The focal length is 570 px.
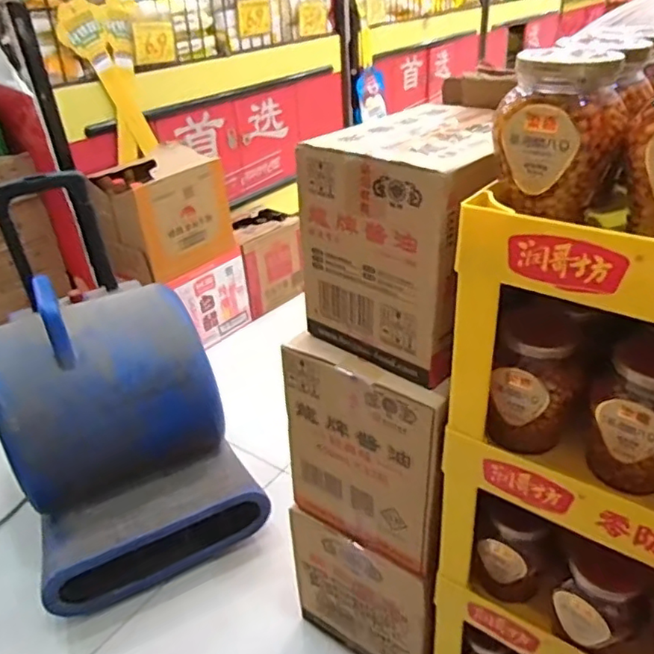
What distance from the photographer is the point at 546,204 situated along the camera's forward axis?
0.441 m

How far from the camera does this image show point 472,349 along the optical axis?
0.503 meters

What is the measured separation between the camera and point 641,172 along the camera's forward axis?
1.300 ft

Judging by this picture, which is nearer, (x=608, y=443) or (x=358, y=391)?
(x=608, y=443)

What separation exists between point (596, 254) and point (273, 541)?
0.864m

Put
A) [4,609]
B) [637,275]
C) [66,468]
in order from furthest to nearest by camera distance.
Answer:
[4,609] → [66,468] → [637,275]

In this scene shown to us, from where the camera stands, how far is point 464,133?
56.6cm

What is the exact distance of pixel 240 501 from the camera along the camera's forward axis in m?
1.036

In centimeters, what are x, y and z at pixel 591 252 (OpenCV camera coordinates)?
(18.5, -5.2, 40.0)

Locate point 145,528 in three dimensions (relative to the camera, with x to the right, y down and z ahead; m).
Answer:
(-0.307, 0.342, 0.973)

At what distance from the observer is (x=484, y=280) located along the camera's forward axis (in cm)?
46.4

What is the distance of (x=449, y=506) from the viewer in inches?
24.13

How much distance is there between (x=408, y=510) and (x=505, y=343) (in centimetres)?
24.7

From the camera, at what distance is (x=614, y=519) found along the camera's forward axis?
0.490 meters

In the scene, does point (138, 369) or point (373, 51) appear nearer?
point (138, 369)

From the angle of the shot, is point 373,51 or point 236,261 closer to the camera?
point 236,261

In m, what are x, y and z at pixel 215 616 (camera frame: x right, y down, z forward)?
(-0.198, 0.513, 1.016)

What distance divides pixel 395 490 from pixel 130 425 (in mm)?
494

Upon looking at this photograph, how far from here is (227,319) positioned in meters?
1.686

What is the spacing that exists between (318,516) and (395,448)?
21.5 cm

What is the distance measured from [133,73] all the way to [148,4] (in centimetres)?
17.3

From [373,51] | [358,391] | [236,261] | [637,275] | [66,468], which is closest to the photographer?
[637,275]

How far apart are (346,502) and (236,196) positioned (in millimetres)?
1353
